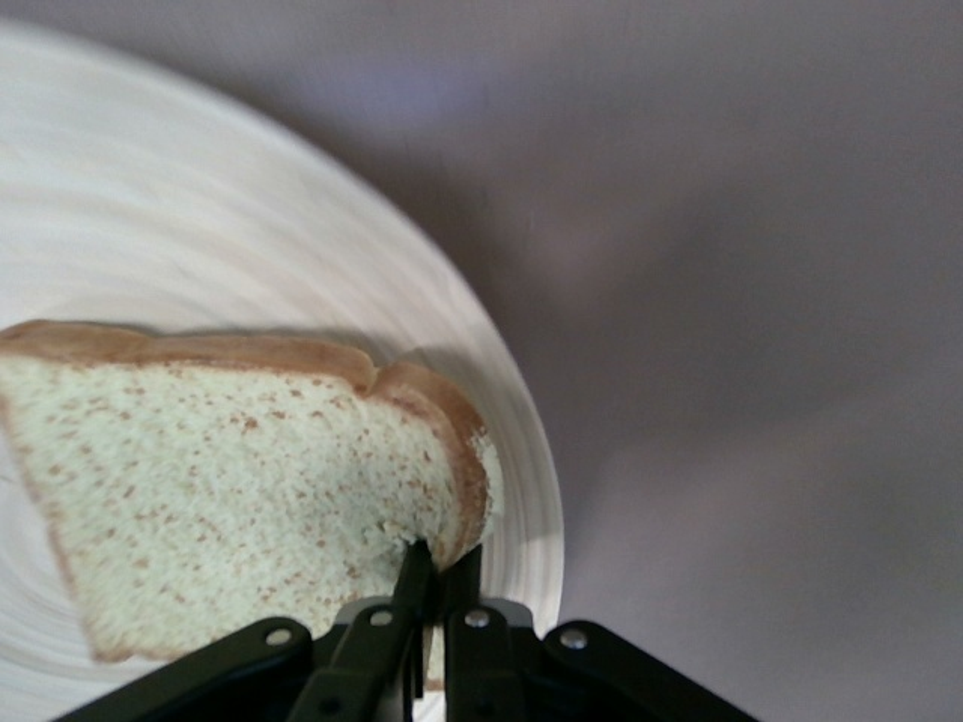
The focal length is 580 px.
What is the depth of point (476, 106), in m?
0.17
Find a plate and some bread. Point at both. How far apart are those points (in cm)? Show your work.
Plate: pixel (161, 209), depth ≈ 14.2 cm
Bread: pixel (221, 482), depth ≈ 15.1 cm
Difference across the image ≈ 7.0 cm
Depth difference = 15.1 - 14.2 = 0.9 cm
Total distance = √(difference across the image² + depth difference²) = √(7.0² + 0.9²) = 7.1 cm
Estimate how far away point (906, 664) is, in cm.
27.1
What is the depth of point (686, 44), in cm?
17.0
